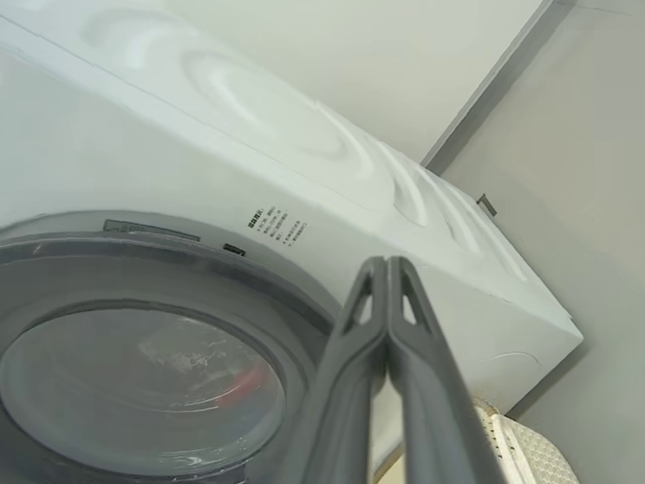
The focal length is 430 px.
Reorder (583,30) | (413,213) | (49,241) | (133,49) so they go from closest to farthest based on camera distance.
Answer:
(49,241)
(133,49)
(413,213)
(583,30)

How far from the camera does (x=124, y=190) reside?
38.8 cm

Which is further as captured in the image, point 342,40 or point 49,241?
point 342,40

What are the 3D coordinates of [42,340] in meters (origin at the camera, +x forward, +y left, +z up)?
(0.466, 0.294, -0.104)

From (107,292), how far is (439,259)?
32.1cm

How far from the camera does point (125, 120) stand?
1.177ft

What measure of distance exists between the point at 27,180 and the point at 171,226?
11.6 cm

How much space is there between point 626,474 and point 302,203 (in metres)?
0.458

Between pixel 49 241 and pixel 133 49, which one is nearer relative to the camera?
pixel 49 241

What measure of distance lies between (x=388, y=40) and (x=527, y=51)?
0.375m

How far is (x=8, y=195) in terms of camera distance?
0.380 m

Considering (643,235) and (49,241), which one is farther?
(643,235)

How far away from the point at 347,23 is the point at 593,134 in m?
0.528

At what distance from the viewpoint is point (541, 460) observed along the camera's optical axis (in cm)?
42.4

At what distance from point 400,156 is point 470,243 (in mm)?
327

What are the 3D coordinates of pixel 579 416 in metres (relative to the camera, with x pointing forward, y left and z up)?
(0.488, -0.325, -0.222)

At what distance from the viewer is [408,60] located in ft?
3.008

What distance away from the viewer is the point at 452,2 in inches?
34.02

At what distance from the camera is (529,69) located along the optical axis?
3.128 feet

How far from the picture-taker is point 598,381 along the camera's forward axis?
48.6cm

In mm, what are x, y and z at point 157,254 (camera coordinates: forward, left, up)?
(371, 138, -11)

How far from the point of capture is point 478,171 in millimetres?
959

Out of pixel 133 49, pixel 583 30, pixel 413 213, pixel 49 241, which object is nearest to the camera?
pixel 49 241
